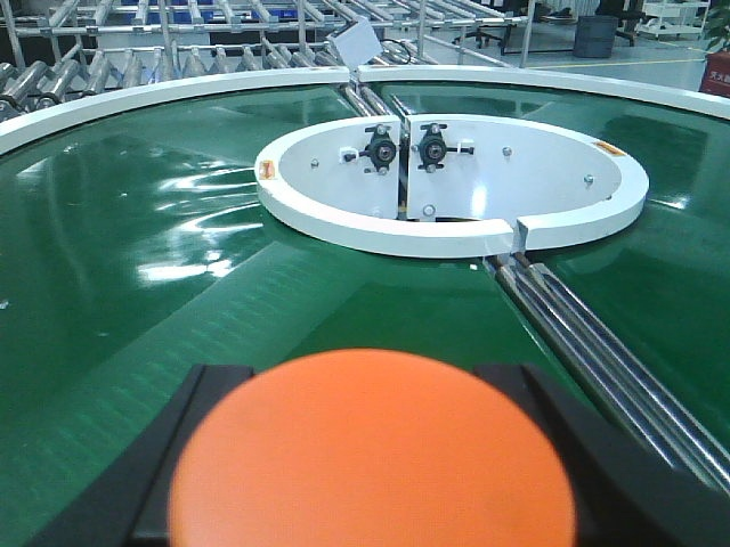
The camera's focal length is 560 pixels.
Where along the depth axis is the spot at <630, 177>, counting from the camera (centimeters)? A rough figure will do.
87 cm.

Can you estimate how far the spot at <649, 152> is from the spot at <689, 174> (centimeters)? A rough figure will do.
13 cm.

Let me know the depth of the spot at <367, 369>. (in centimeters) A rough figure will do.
10 cm.

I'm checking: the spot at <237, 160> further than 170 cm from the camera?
No.

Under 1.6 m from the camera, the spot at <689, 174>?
Yes.

